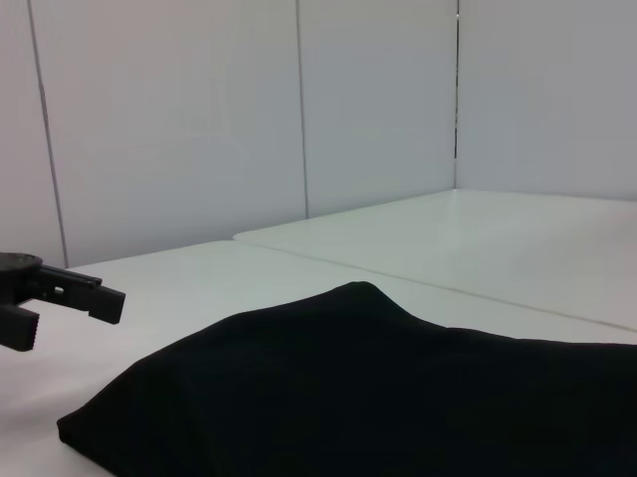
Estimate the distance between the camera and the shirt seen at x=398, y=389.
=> About 38.2 cm
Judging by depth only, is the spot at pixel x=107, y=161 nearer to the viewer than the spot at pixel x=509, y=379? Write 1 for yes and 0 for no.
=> 0
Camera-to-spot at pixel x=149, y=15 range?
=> About 82.8 cm
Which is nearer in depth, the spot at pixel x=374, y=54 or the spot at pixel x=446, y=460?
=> The spot at pixel x=446, y=460
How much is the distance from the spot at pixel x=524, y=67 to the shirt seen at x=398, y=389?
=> About 91.8 cm
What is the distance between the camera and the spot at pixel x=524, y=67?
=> About 113.3 cm
